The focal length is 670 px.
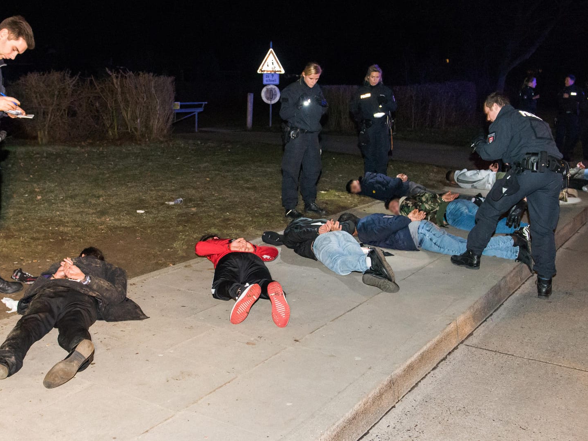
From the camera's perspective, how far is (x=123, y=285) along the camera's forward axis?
15.8ft

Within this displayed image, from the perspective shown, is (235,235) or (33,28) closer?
(235,235)

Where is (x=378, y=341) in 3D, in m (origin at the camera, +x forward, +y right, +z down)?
(4.52, 0.57, 0.81)

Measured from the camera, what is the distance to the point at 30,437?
3180mm

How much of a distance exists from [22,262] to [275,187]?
502 centimetres

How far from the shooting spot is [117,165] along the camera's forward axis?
1229 centimetres

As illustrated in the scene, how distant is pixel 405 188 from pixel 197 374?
18.5ft

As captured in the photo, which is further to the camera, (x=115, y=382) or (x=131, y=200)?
(x=131, y=200)

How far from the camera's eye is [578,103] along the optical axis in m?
14.4

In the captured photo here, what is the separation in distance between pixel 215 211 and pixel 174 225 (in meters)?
0.91

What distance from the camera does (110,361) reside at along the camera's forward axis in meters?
4.04

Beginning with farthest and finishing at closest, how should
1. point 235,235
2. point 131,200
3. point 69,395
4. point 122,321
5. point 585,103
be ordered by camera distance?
1. point 585,103
2. point 131,200
3. point 235,235
4. point 122,321
5. point 69,395

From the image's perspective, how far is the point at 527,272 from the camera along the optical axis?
6798mm

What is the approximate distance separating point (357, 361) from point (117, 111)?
43.7 feet

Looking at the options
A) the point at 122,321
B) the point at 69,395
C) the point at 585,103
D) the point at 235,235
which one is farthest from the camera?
the point at 585,103

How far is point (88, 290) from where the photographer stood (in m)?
4.51

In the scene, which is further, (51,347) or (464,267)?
(464,267)

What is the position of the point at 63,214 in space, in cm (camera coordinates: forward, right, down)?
(808, -282, -8)

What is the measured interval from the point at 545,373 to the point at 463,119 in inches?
783

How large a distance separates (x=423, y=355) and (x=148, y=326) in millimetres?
1878

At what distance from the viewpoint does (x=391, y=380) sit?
4015 millimetres

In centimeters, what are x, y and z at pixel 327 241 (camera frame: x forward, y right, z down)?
(602, 30, 19)

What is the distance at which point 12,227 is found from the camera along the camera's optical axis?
7345mm
